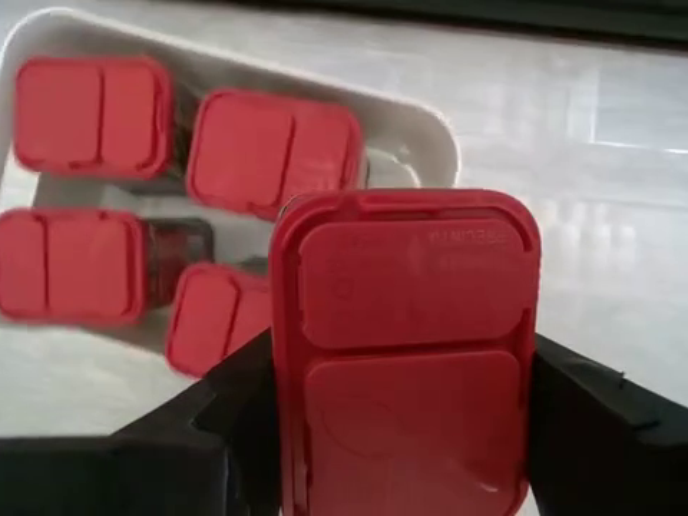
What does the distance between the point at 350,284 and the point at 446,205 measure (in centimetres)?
2.1

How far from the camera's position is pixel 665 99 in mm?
246

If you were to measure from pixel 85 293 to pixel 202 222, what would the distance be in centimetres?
8.4

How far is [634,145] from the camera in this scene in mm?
248

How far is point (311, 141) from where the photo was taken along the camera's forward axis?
17.9cm

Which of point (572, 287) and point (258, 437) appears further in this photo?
point (572, 287)

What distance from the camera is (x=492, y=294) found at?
8.0 cm

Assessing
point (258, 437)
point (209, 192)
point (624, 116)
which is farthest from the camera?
point (624, 116)

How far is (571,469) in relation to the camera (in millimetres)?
73

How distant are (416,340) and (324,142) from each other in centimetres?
11.6

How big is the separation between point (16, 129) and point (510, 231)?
0.203 m

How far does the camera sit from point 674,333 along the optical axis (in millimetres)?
248

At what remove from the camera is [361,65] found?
0.264 meters

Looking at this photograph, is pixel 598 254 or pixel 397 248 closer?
pixel 397 248

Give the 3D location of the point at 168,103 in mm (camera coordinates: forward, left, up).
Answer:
(187, 70, 62)

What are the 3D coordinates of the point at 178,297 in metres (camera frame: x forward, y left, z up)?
(0.186, 0.066, -0.016)

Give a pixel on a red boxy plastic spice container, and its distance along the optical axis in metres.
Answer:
(402, 344), 0.080 metres

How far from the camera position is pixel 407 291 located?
0.258 feet
